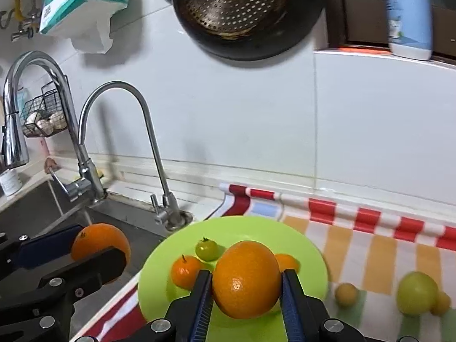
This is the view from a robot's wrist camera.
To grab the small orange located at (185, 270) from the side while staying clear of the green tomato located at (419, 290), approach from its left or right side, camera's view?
left
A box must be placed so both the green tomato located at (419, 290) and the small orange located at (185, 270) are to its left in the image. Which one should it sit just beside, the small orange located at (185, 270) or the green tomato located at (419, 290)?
the green tomato
